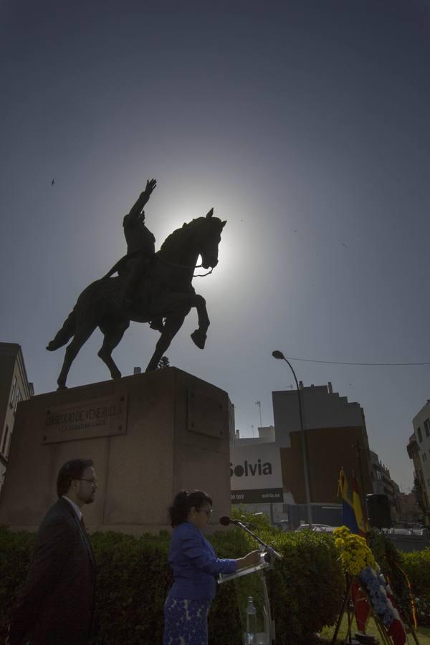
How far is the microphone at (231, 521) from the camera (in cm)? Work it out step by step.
Opposite edges: (219, 522), (251, 523)
Actual size parallel to the image plane ≈ 25.0 cm
Size in pixels = √((251 - 219)² + (523 - 522)²) = 32 px
Focal length ≈ 420 px
Depth = focal length · actual size / size in pixels = 420 · 25.0 / 32 = 328.1 cm
